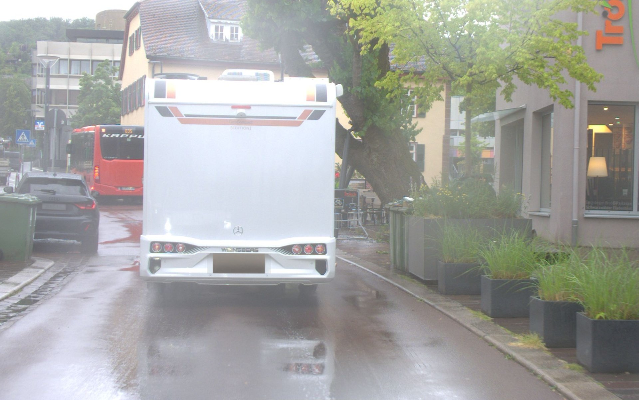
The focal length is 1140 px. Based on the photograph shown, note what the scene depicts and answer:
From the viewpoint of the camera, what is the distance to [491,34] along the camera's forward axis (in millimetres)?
16417

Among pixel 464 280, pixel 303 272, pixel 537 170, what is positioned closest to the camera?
pixel 303 272

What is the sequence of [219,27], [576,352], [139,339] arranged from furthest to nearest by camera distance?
[219,27] → [139,339] → [576,352]

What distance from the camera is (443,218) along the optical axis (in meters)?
15.5

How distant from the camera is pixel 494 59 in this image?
14808 millimetres

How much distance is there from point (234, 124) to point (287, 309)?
10.00 ft

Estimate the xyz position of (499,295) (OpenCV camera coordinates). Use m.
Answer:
(1.91, 1.04, 11.97)

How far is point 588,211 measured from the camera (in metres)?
23.5

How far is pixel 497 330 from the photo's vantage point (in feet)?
36.1

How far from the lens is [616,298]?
861 cm

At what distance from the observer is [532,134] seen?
103ft

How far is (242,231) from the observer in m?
12.8

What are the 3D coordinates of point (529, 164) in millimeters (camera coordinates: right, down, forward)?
(5856, -869, 31467)

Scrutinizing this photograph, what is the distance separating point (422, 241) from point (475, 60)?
8.71 feet

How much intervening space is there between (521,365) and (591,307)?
2.76 feet

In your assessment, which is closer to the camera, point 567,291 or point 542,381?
point 542,381

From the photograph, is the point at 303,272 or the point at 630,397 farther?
the point at 303,272

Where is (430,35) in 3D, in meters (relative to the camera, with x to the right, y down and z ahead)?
(1.62, -2.29, 16.40)

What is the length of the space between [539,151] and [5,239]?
13.8m

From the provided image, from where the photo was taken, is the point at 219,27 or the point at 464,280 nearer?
the point at 464,280

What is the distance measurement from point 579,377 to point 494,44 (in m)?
7.21

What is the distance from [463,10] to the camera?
1530 centimetres

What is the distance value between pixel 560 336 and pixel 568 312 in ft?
0.71
